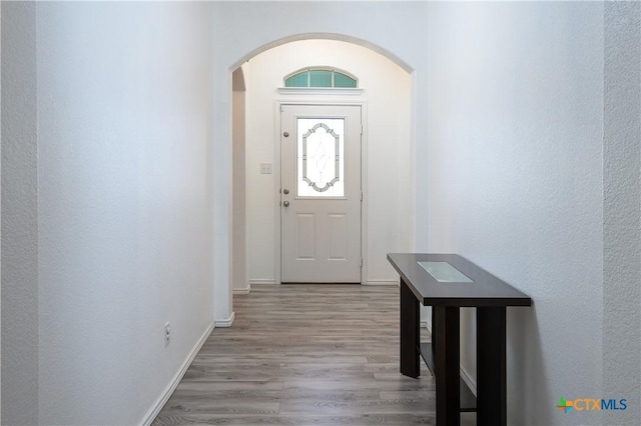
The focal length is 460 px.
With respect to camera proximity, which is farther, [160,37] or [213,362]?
[213,362]

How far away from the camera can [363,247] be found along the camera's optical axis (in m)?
5.14

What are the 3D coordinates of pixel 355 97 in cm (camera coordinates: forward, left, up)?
(504, -38, 128)

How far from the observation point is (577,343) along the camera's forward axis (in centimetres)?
132

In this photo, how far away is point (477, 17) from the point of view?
230cm

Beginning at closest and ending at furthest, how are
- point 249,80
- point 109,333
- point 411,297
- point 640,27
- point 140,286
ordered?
1. point 640,27
2. point 109,333
3. point 140,286
4. point 411,297
5. point 249,80

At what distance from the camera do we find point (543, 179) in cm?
154

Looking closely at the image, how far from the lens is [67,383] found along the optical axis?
133 centimetres

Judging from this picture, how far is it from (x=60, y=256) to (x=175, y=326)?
124 centimetres

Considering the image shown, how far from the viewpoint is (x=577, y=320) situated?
4.34 ft

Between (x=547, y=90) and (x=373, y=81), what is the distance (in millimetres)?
3679

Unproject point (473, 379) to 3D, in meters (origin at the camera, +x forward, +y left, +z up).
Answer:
(2.30, -0.77, -0.84)

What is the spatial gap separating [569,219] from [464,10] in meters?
1.65

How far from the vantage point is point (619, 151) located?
1.11 meters

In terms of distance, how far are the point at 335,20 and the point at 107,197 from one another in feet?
8.23

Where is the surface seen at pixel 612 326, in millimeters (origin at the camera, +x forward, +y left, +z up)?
(1143, -731, -285)

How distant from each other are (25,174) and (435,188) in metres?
2.63

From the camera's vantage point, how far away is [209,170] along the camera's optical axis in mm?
3320

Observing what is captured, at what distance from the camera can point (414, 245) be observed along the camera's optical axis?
3510 millimetres

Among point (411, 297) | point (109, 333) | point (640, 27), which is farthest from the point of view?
point (411, 297)

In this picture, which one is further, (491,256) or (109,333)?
(491,256)

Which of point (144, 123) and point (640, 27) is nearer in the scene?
point (640, 27)

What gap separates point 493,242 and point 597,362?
85 cm
